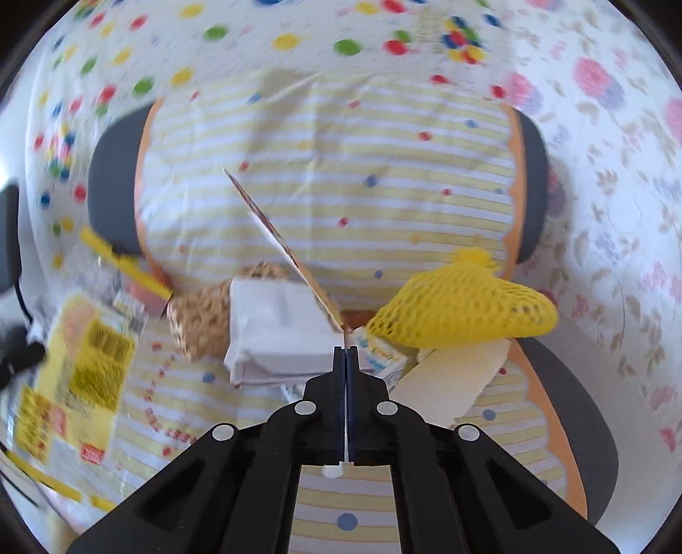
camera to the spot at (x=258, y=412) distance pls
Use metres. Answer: Close to 0.211m.
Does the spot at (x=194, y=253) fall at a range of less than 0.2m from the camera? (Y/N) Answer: N
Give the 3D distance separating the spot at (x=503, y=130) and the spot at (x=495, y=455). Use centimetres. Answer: Roughly 40.2cm in a straight line.
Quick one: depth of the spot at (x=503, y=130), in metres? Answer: Depth: 0.275m.
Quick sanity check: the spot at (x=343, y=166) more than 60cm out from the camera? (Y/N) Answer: N
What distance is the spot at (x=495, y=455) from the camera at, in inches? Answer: The camera is 2.1in from the spot at (x=495, y=455).
